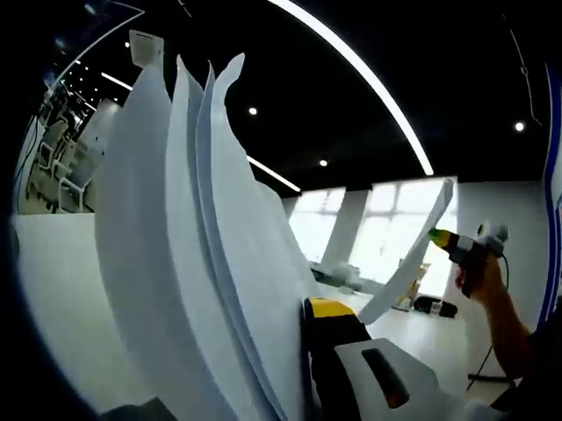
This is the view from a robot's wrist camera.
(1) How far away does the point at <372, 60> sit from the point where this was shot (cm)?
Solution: 139.5 centimeters
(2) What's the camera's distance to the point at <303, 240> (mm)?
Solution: 4337 millimeters
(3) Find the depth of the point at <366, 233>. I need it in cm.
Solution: 308.8 centimeters
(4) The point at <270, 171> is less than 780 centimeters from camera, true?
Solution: yep
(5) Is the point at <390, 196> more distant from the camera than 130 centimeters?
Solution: yep
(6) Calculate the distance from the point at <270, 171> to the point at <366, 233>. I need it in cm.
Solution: 275.3 centimeters
